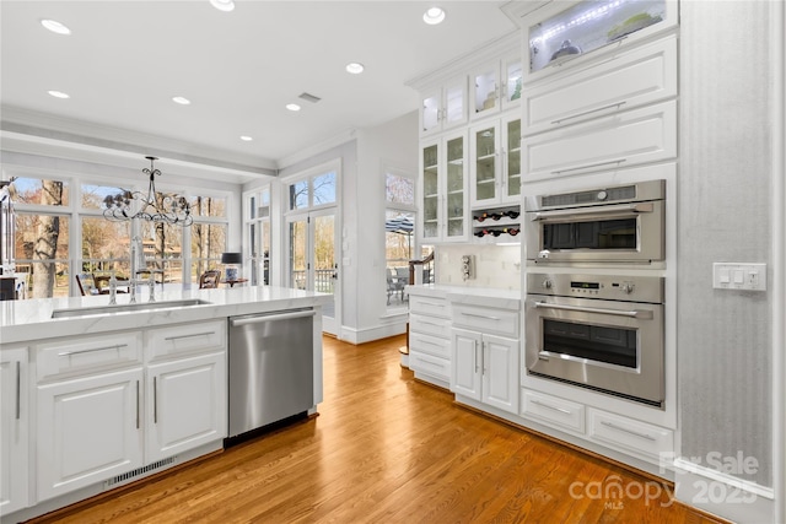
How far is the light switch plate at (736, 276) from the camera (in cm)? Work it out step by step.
Endpoints: (712, 275), (766, 277)
Actual span ≈ 25.1 cm
Span in the image = √((766 − 712)² + (277 − 275)²) = 54 px
Focal length ≈ 370 px
Depth = focal length × actual span / span in the image = 370 × 25.1 / 54 = 172.0 cm
